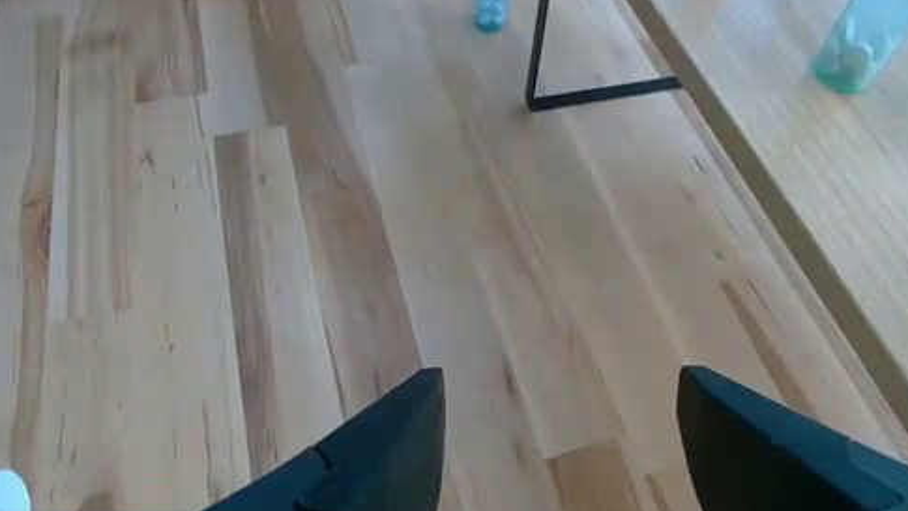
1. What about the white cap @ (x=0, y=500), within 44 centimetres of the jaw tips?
yep
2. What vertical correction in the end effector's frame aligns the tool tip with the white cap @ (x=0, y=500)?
11.0 centimetres down
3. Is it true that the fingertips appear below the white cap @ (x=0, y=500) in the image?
nope
